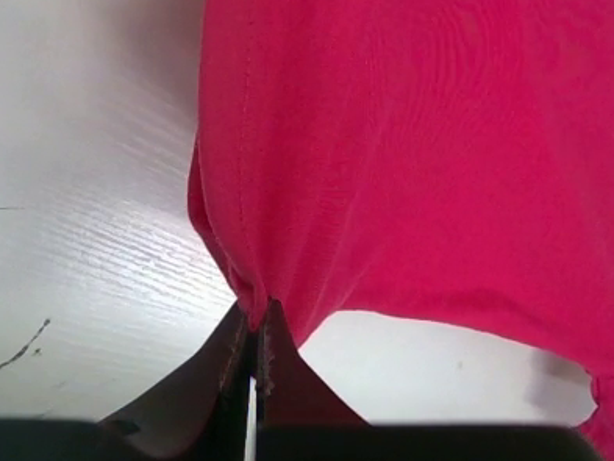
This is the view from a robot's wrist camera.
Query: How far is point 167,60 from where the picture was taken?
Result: Close to 223 millimeters.
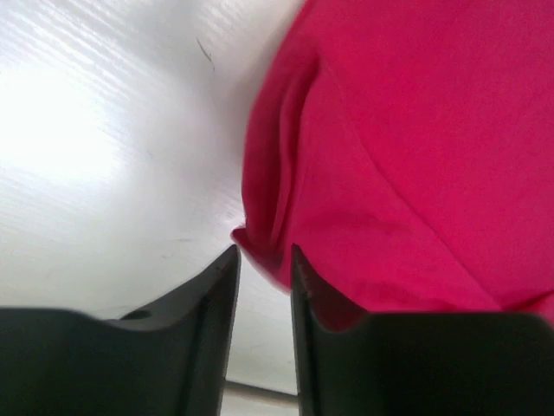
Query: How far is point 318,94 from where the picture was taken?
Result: Close to 212 millimeters.
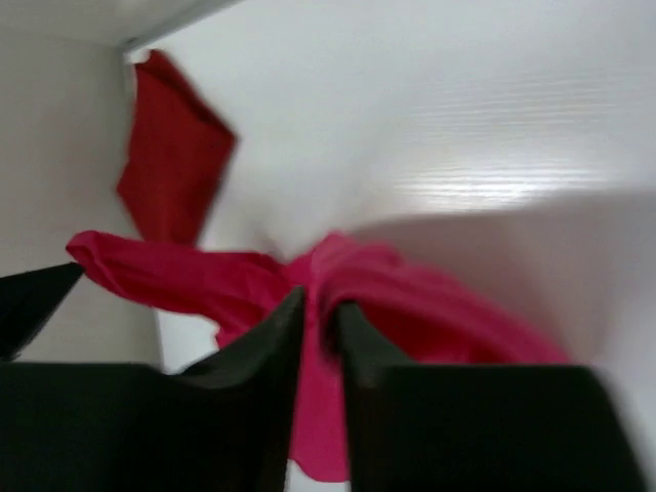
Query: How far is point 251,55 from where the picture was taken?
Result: Close to 449 millimeters.
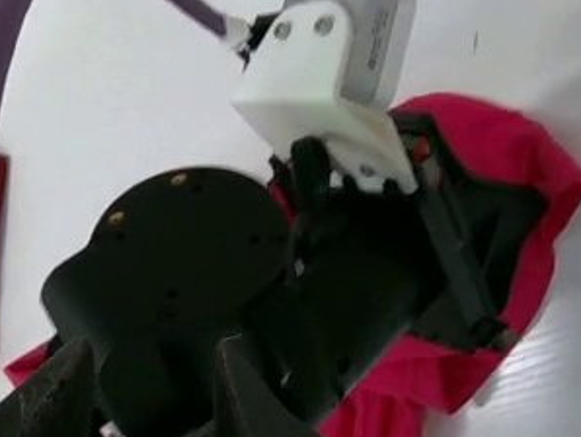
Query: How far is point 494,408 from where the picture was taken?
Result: Close to 398 millimeters.
